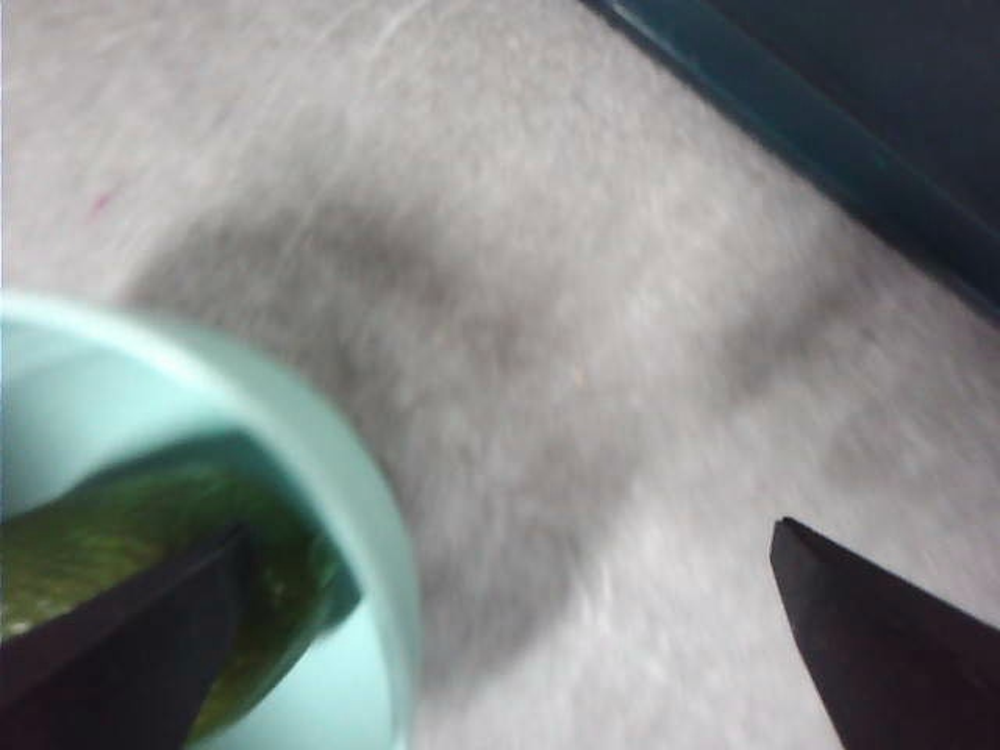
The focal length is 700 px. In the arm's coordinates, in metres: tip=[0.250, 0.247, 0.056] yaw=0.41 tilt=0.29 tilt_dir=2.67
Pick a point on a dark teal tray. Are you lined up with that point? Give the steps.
Dark teal tray: pixel (844, 110)
Where the gripper would land: (541, 491)
Gap right in the picture ≈ 0.054 m
Gap up in the picture ≈ 0.076 m
Picture right, in the arm's axes = (cos(yaw), sin(yaw)) = (cos(0.41), sin(0.41)) = (0.917, 0.399)
Picture up, in the arm's axes = (-sin(yaw), cos(yaw)) = (-0.399, 0.917)
Move = gap right * picture right + gap up * picture up = 0.054 * (0.917, 0.399) + 0.076 * (-0.399, 0.917) = (0.019, 0.091) m
New position = tip + move = (0.250, 0.247) + (0.019, 0.091) = (0.269, 0.338) m
Length of the move = sqrt(0.019^2 + 0.091^2) = 0.093 m
Lined up (within 0.02 m)? 0.093 >= 0.02, so no
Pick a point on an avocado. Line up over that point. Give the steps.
Avocado: pixel (142, 553)
Where the gripper would land: (541, 491)
Gap right in the picture ≈ -0.057 m
Gap up in the picture ≈ 0.001 m
Picture right, in the arm's axes = (cos(yaw), sin(yaw)) = (cos(0.41), sin(0.41)) = (0.917, 0.399)
Picture up, in the arm's axes = (-sin(yaw), cos(yaw)) = (-0.399, 0.917)
Move = gap right * picture right + gap up * picture up = -0.057 * (0.917, 0.399) + 0.001 * (-0.399, 0.917) = (-0.053, -0.022) m
New position = tip + move = (0.250, 0.247) + (-0.053, -0.022) = (0.197, 0.225) m
Length of the move = sqrt((-0.053)^2 + (-0.022)^2) = 0.057 m
Lined up already (within 0.02 m)? 0.057 >= 0.02, so no
